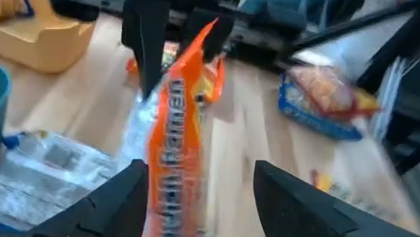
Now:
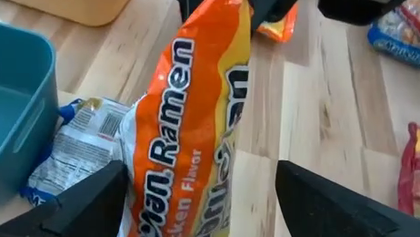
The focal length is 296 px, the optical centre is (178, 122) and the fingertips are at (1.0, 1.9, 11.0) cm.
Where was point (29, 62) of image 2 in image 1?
out of view
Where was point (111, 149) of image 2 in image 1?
[55, 175]
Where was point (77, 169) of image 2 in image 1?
[17, 191]
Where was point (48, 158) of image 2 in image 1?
out of view
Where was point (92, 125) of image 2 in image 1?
[37, 153]
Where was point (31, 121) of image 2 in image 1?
out of view
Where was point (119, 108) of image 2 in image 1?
[67, 141]
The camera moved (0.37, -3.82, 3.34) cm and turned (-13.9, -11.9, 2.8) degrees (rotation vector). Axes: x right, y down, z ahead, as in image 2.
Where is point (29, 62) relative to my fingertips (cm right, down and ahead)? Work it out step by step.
Match in image 1: out of view, so can't triangulate
Depth by eye ≈ 26.9 cm
Right of the camera ≈ -13.7 cm
Down from the camera ≈ -5.5 cm
Offset = (right, down, depth) - fingertips = (-13.7, -5.5, 26.9) - (1.0, 1.9, 11.0) = (-14.7, -7.4, 15.9) cm
Between the fingers? no
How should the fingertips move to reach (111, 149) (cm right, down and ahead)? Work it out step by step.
Match in image 1: (55, 175)
Lens distortion: small
With the camera's turn undone = (55, 175) rotated by (13.9, 11.9, -2.8) degrees = (125, 105)
Disparity in y = 105 - 149 = -44 px
Pixels from centre = 105 - 122 = -17 px
Depth = (focal length · move down - pixels from centre · move ahead) / disparity = (296 · (-3.82) - (-17) · 3.34) / (-44) = (-1130.72 - (-56.78)) / (-44) = -1073.94 / (-44) = 24.4 cm
Right of the camera = (x - centre x) · depth / focal length = (111 - 178) · 24.4 / 296 = -5.5 cm
Down from the camera = (y - centre y) · depth / focal length = (149 - 122) · 24.4 / 296 = 2.2 cm
Offset = (right, down, depth) - fingertips = (-5.5, 2.2, 24.4) - (1.0, 1.9, 11.0) = (-6.5, 0.3, 13.4) cm
Between the fingers? no
